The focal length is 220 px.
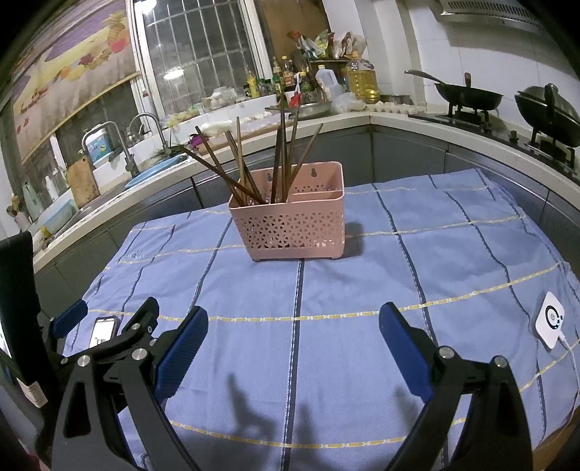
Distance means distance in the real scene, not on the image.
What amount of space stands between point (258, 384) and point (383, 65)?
1503 mm

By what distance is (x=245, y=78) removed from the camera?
3.696ft

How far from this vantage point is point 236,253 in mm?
386

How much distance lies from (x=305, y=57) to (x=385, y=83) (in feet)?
1.59

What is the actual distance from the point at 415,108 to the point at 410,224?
0.76 metres

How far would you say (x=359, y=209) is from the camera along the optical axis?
1.410 feet

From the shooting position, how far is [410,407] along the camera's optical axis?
157mm

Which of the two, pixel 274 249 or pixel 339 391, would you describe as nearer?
pixel 339 391

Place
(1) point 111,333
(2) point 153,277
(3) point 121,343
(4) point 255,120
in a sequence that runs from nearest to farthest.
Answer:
(3) point 121,343 → (1) point 111,333 → (2) point 153,277 → (4) point 255,120

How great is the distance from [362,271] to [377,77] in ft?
4.11

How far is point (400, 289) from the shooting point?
266 millimetres

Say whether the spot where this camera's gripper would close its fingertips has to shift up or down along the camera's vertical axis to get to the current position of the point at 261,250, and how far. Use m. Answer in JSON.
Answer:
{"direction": "up", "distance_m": 0.031}

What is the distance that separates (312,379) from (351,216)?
30.0 cm

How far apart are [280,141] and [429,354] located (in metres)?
0.30

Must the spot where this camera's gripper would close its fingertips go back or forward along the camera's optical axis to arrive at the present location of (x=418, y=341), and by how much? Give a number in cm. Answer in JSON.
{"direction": "back", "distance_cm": 5.1}

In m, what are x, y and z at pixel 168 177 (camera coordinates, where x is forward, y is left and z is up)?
(0.626, 0.403, 0.229)

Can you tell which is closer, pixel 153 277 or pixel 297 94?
pixel 153 277

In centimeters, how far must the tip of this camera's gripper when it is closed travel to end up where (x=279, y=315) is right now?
15.9

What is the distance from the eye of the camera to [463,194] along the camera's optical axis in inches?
15.20

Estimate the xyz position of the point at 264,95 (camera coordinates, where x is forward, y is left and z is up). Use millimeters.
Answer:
(1063, 156, 878)

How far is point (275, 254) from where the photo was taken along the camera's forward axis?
1.137 ft

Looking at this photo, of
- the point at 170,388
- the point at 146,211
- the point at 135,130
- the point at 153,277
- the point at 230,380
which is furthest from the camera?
the point at 135,130

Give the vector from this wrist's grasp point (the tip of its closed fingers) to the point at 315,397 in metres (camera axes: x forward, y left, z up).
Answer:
(0.063, -0.024, -0.120)

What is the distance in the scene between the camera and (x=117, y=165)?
890 mm

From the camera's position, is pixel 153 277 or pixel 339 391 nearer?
pixel 339 391

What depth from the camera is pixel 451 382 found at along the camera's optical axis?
5.3cm

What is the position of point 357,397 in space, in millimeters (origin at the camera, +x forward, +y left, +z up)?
(183, -68, -154)
